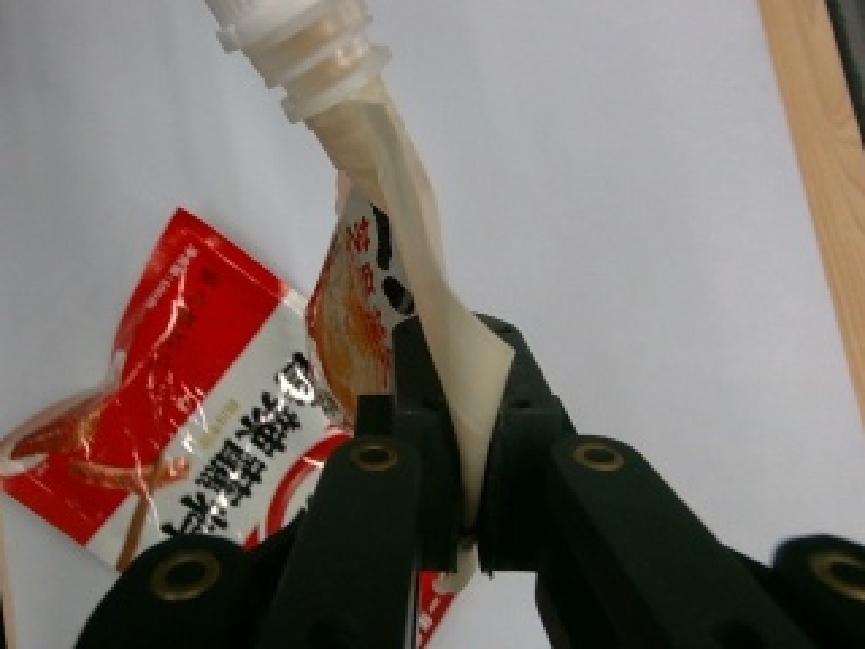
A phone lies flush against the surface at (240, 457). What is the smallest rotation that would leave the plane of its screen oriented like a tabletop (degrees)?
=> 11
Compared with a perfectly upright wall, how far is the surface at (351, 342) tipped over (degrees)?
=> 21
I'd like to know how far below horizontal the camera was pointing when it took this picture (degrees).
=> 72
